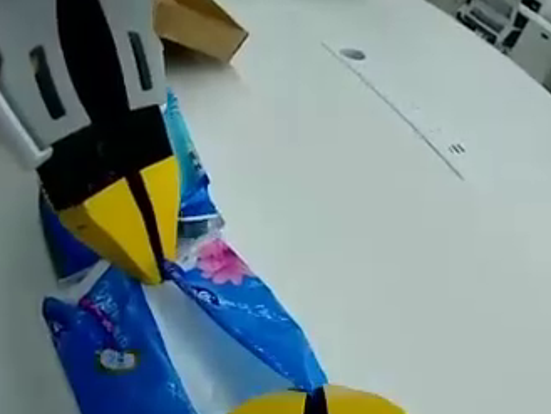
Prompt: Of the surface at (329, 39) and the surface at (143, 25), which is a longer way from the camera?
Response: The surface at (329, 39)

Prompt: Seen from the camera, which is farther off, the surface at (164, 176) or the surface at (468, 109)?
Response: The surface at (468, 109)

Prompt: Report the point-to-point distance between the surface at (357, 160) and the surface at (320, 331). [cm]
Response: 17.2 centimeters

